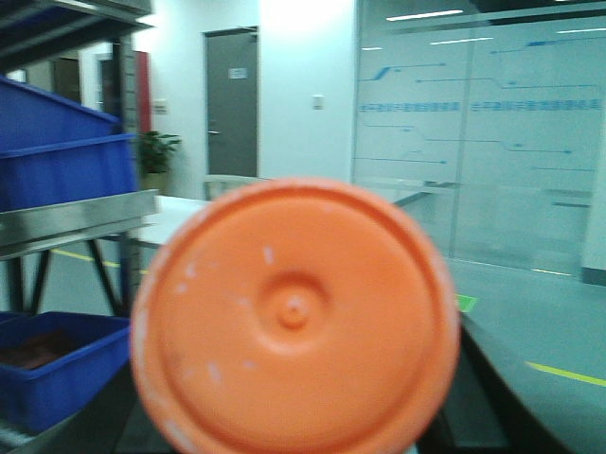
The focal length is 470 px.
Prompt: how far is it the orange capacitor @ [296, 316] to the spot at [150, 370]
Give it in inches. Number only.
Response: 1

Prompt: Does the spot at [150, 370] lie beyond 4.9 inches of the camera? Reply YES or NO.
Response: NO

Prompt: Calculate the distance from the spot at [370, 311] to the spot at [233, 415]. Give it in inches. Number only.
Response: 1

